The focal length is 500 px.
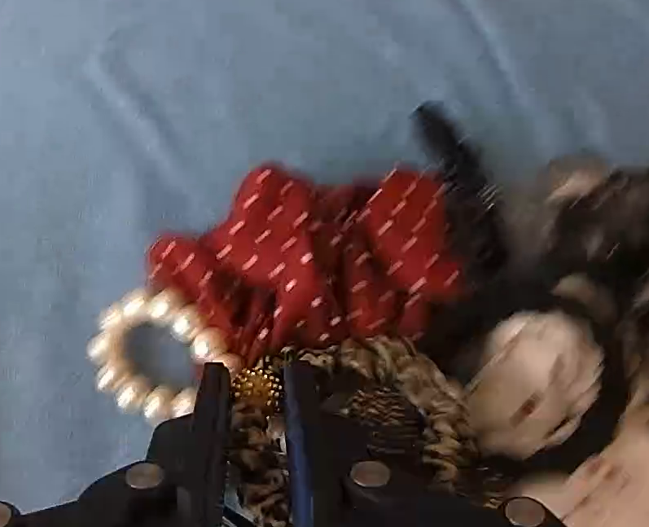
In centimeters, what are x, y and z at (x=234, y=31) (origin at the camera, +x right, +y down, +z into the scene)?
(-3.9, -10.7, 21.0)

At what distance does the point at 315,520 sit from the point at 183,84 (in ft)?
0.58

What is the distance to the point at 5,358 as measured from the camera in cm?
14.1

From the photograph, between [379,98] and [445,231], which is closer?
[445,231]

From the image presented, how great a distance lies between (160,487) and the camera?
73mm

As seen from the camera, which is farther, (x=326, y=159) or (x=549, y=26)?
(x=549, y=26)

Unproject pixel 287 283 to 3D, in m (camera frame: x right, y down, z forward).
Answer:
(-0.009, 0.005, 0.127)

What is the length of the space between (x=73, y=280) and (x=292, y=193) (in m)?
0.08

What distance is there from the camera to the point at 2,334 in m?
0.14

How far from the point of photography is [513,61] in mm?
219

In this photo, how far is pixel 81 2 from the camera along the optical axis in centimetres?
21.5

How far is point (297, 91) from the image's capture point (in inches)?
7.74

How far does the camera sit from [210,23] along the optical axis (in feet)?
0.69

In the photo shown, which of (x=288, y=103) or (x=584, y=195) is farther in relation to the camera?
(x=288, y=103)

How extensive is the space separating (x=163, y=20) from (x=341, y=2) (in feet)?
0.29

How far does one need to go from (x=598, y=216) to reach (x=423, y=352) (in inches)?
2.46

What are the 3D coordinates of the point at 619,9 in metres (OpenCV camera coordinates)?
(0.200, -0.161, 0.257)

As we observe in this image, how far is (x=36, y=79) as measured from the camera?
0.19 m

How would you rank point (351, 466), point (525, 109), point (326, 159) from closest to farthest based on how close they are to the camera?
point (351, 466) < point (326, 159) < point (525, 109)

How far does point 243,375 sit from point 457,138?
11.9 centimetres

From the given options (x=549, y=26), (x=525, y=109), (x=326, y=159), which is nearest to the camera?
(x=326, y=159)

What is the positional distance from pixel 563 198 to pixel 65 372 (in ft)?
0.54

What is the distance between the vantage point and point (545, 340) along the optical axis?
0.391 feet
